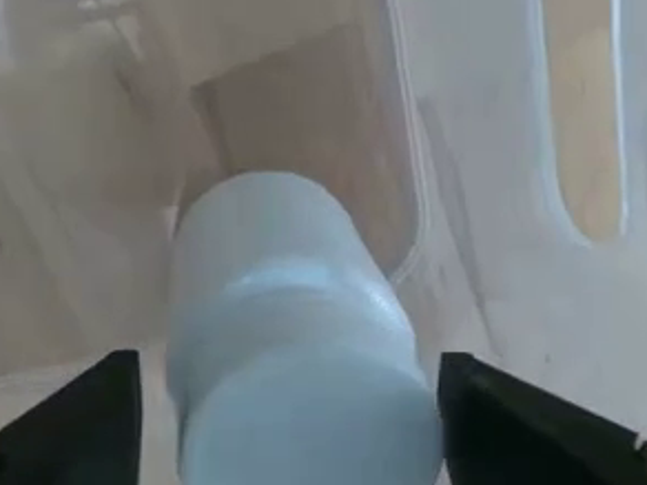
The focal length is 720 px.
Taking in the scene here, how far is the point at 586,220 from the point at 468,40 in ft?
0.168

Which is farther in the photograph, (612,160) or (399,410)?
(612,160)

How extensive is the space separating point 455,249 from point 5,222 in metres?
0.103

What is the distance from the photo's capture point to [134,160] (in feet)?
0.505

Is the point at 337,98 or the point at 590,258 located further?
the point at 590,258

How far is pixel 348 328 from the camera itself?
94mm

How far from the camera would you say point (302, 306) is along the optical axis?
9.9 centimetres

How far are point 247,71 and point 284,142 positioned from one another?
0.017m

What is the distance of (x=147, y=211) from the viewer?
0.518 feet

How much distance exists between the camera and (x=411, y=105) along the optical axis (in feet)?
0.524

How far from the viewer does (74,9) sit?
0.466ft

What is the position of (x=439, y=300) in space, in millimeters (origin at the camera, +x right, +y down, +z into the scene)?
(27, 14, 176)

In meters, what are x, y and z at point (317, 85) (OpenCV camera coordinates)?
(-0.002, -0.034, 0.155)

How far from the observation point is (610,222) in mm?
176

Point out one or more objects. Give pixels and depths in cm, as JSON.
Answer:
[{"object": "pill bottle", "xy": [300, 364], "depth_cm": 8.9}]

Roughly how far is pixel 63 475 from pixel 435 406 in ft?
0.163

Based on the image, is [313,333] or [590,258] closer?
[313,333]

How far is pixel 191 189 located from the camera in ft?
0.517
